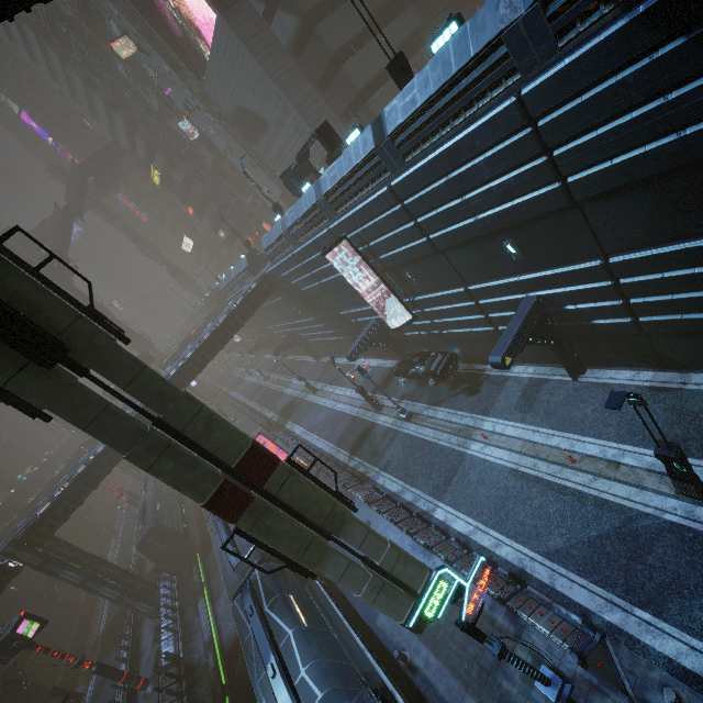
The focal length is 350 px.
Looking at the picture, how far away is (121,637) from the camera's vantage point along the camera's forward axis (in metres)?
27.8

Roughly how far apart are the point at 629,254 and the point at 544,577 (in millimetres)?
11079

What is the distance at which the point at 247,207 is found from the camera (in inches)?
2018

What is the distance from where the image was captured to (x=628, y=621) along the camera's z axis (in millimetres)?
9977

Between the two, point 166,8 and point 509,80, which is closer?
point 509,80

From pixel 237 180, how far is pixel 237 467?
165ft

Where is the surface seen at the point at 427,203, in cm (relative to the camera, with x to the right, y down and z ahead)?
(309, -598, 1423)

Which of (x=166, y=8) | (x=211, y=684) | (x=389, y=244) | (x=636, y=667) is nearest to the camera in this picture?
(x=636, y=667)

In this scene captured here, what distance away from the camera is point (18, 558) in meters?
23.8

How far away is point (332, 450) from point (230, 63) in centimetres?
3321

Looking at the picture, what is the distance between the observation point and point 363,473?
2241 cm

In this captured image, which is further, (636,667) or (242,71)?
(242,71)

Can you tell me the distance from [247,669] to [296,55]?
43631 mm

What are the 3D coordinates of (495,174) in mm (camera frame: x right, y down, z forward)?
(4751, -5835, 11562)

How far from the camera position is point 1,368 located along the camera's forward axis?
7.70 meters

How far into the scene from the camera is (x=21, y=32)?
145 feet

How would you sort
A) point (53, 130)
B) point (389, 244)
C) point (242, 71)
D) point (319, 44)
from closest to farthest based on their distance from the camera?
point (389, 244), point (319, 44), point (242, 71), point (53, 130)

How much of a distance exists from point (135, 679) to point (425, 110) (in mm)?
34474

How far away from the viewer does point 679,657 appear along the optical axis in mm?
8930

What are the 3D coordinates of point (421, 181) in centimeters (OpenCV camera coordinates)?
(269, -655, 1357)

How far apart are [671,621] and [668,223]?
10.9 meters

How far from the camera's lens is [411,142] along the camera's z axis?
13000 mm

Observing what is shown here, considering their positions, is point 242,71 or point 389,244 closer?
point 389,244
